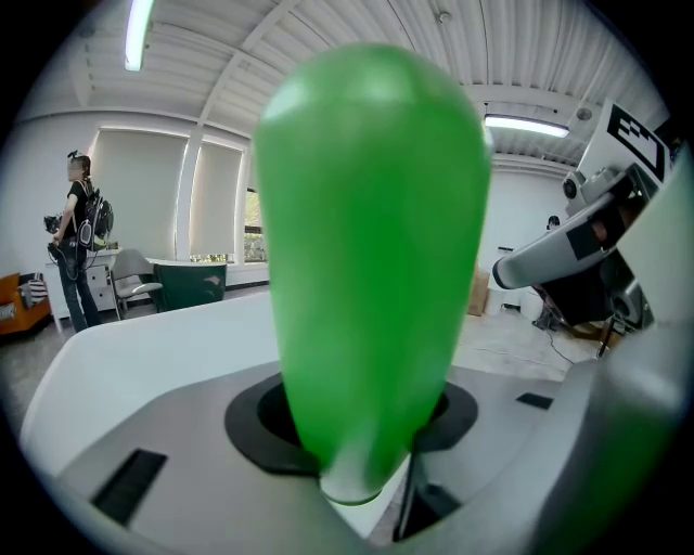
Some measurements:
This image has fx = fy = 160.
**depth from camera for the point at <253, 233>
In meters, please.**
~2.865 m

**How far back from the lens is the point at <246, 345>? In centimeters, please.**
~34.0 cm

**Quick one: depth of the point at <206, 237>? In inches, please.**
~82.5 in

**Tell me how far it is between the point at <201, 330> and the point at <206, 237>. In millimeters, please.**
~2635 mm

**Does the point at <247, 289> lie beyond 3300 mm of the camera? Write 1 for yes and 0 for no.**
0

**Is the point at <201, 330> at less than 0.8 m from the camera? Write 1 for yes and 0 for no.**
1

